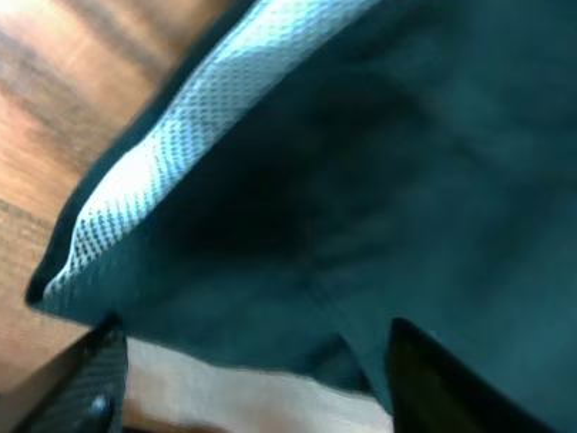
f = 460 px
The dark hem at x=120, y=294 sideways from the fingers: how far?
Should be 36 millimetres to the left.

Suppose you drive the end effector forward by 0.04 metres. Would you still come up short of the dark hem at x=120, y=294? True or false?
false

